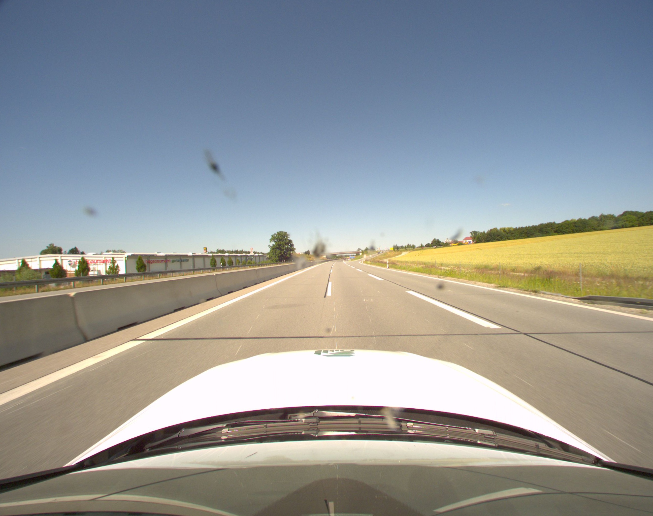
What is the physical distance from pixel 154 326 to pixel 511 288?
1370 centimetres

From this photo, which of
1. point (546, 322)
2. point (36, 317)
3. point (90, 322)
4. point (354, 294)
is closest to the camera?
point (36, 317)

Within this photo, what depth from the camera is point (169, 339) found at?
487 centimetres

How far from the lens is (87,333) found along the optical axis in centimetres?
505

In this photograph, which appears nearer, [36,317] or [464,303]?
[36,317]

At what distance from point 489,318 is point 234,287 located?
36.5 ft

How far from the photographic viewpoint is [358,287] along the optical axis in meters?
12.7

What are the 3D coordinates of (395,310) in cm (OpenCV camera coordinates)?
(184, 153, 698)

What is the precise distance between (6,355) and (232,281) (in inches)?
351

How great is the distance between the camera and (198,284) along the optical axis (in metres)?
9.61

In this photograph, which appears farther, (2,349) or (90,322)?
(90,322)

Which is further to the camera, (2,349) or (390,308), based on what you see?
(390,308)

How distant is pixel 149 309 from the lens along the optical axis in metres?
6.86

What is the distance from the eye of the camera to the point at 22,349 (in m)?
4.02

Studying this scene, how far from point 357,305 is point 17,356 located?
699 cm

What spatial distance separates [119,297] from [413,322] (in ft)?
23.5

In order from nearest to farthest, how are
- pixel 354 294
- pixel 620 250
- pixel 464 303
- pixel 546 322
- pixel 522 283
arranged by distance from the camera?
1. pixel 546 322
2. pixel 464 303
3. pixel 354 294
4. pixel 522 283
5. pixel 620 250

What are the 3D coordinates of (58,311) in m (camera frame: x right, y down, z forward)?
(-5.25, 1.05, 4.71)

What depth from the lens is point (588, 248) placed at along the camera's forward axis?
47.6 m

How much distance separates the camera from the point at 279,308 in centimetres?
766

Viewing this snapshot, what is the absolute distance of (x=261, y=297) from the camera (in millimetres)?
9762

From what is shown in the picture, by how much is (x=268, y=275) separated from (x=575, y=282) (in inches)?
710

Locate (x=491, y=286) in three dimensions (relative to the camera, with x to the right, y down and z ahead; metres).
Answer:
(8.13, 1.50, 12.37)
